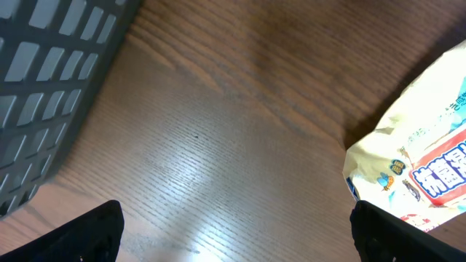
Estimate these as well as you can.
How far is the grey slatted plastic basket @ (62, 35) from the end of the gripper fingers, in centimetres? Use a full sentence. The straight-line distance between the gripper tips and the grey slatted plastic basket @ (62, 35) is 15.9 centimetres.
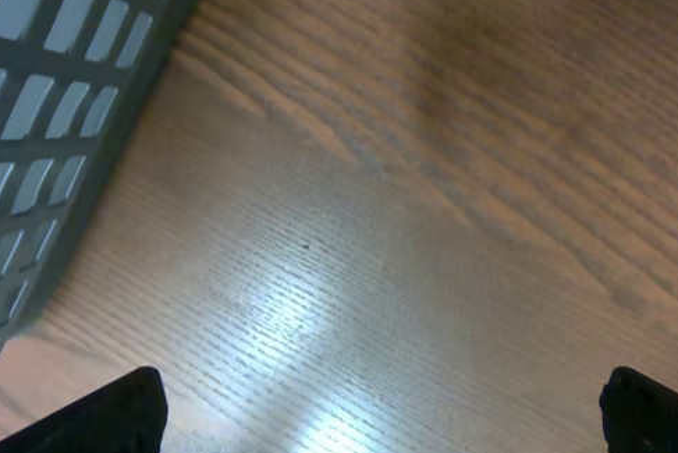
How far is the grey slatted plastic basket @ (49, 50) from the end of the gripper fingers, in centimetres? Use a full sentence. The straight-line distance between the gripper tips and the grey slatted plastic basket @ (49, 50) is 15.9 centimetres.
